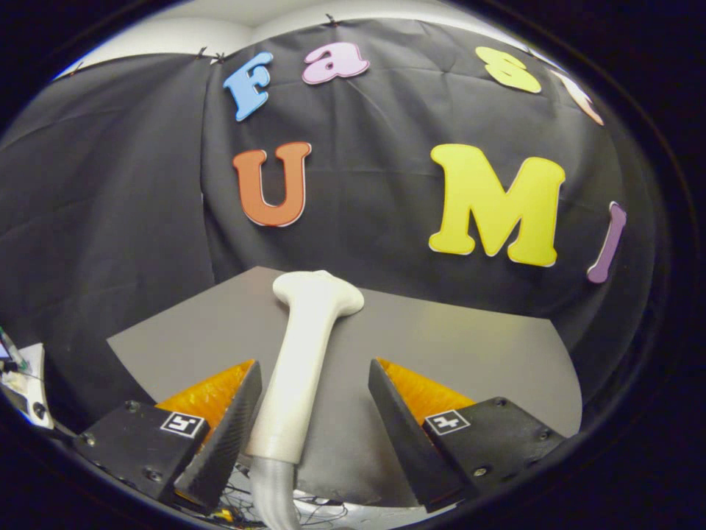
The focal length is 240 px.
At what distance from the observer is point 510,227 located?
1.604 ft

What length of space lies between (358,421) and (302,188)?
61.7 cm

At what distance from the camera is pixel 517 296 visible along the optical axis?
541 mm

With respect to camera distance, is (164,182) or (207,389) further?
(164,182)

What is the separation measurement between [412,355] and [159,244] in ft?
2.733

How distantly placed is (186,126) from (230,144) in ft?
0.764

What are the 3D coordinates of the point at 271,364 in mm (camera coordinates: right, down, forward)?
(-69, 101, 182)

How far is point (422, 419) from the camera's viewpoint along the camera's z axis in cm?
7.9

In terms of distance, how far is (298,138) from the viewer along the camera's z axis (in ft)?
1.833

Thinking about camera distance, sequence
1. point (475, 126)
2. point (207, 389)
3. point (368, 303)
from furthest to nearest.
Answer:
point (475, 126) > point (368, 303) > point (207, 389)

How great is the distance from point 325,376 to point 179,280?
805 millimetres

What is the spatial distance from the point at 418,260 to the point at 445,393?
1.708 ft

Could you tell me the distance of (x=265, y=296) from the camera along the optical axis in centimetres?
30.7

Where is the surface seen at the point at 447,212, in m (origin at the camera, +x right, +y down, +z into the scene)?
(0.233, -0.144, 0.531)

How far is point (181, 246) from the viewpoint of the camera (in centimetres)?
68.6

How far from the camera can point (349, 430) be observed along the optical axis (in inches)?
4.83

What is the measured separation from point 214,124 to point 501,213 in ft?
3.122

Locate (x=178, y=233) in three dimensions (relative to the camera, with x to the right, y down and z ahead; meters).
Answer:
(-0.611, -0.133, 0.666)

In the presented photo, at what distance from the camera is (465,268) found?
56.7 cm

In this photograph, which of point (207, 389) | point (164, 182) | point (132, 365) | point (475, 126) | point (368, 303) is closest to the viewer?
point (207, 389)

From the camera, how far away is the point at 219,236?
74.0 centimetres

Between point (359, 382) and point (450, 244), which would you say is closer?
point (359, 382)

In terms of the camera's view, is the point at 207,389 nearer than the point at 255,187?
Yes
